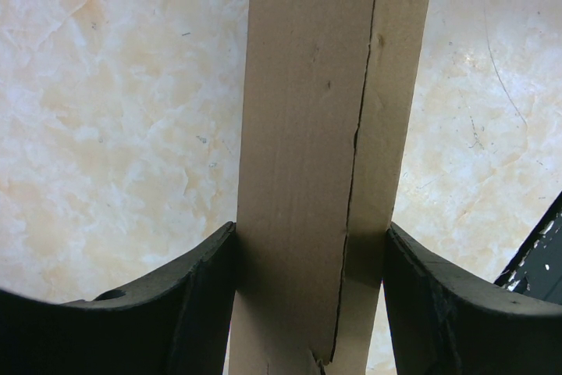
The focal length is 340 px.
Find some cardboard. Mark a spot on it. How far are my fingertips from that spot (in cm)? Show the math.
Where the fingertips would meet: pixel (310, 231), depth ~ 14.9 cm
Cardboard: pixel (333, 50), depth ~ 10.1 cm
Forward = object depth - fingertip depth = 10.1 - 14.9 = -4.8 cm
Right of the fingertips ~ 0.7 cm
Down from the fingertips ~ -6.1 cm
Total distance = sqrt(forward**2 + right**2 + down**2) = sqrt((-4.8)**2 + 0.7**2 + (-6.1)**2) = 7.8 cm
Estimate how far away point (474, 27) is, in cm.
27.5
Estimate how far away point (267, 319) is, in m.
0.119
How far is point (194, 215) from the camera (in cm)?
32.7
